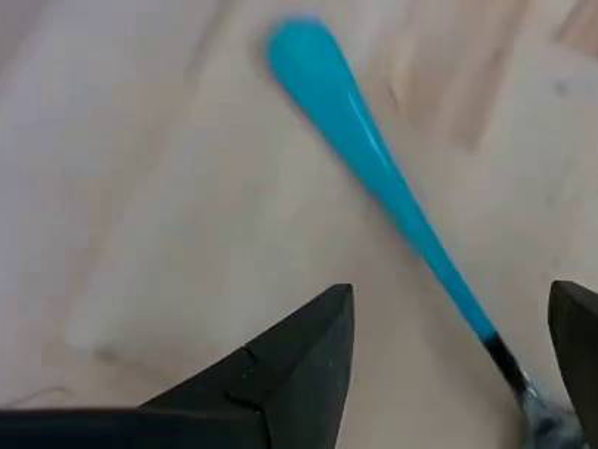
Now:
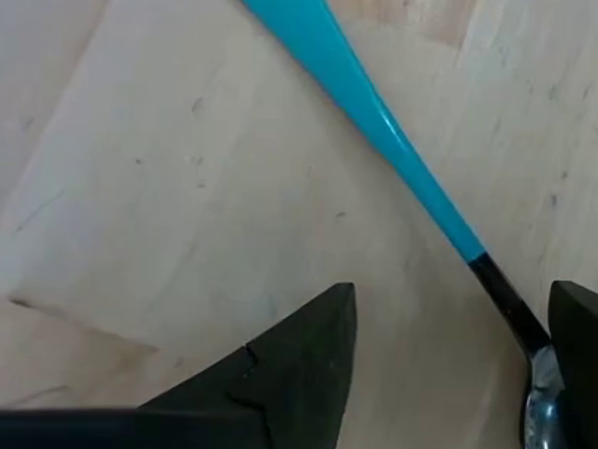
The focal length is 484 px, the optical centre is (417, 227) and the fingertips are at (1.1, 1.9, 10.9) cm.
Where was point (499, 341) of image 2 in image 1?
[498, 404]
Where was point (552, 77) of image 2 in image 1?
[552, 176]
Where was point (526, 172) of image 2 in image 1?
[525, 256]
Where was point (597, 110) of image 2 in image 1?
[587, 207]
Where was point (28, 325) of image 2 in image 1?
[112, 374]
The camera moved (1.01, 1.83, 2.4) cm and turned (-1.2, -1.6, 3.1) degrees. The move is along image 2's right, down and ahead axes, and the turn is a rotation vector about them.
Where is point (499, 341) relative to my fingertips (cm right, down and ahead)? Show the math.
Same point in image 1: (498, 404)
Lens distortion: small
Without the rotation = (498, 404) rotated by (1.2, 1.6, -3.1) degrees = (520, 389)
Disparity in y = 389 - 341 = 48 px
Pixels from centre = 389 - 227 = 162 px
Depth = (focal length × move down - pixels from centre × move ahead) / disparity = (484 × 1.83 - 162 × 2.4) / 48 = (885.72 - 388.8) / 48 = 496.92 / 48 = 10.4 cm
Right of the camera = (x - centre x) × depth / focal length = (499 - 417) × 10.4 / 484 = 1.8 cm
Down from the camera = (y - centre y) × depth / focal length = (341 - 227) × 10.4 / 484 = 2.4 cm
From the fingertips = (right, down, depth) - fingertips = (1.8, 2.4, 10.4) - (1.1, 1.9, 10.9) = (0.7, 0.5, -0.5) cm
Would closing now pinch that exact spot? yes
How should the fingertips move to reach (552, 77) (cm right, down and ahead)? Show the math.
Same point in image 1: (552, 176)
Lens distortion: small
Without the rotation = (552, 176) rotated by (1.2, 1.6, -3.1) degrees = (564, 158)
Disparity in y = 158 - 77 = 81 px
Pixels from centre = 158 - 227 = -69 px
Depth = (focal length × move down - pixels from centre × move ahead) / disparity = (484 × 1.83 - (-69) × 2.4) / 81 = (885.72 - (-165.6)) / 81 = 1051.32 / 81 = 13.0 cm
Right of the camera = (x - centre x) × depth / focal length = (552 - 417) × 13.0 / 484 = 3.6 cm
Down from the camera = (y - centre y) × depth / focal length = (77 - 227) × 13.0 / 484 = -4.0 cm
From the fingertips = (right, down, depth) - fingertips = (3.6, -4.0, 13.0) - (1.1, 1.9, 10.9) = (2.5, -5.9, 2.1) cm
Would closing now pinch that exact spot? no
